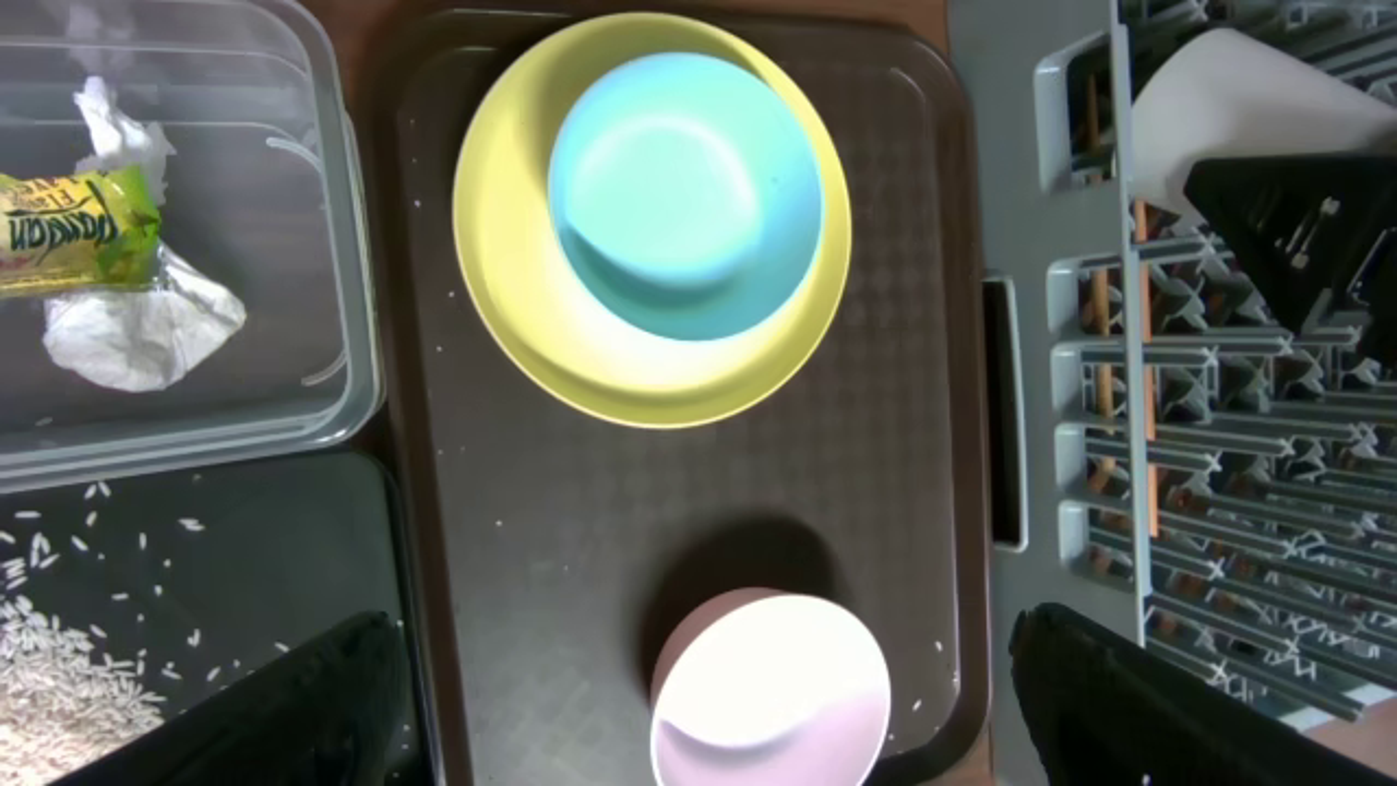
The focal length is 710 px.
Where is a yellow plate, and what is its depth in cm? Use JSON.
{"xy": [638, 378], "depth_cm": 33.7}
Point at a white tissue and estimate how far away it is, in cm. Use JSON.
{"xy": [134, 339], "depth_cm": 25.2}
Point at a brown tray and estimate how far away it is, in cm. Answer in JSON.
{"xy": [590, 522], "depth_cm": 34.0}
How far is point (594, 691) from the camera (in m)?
0.346
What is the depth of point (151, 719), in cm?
28.8
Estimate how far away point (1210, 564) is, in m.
0.437
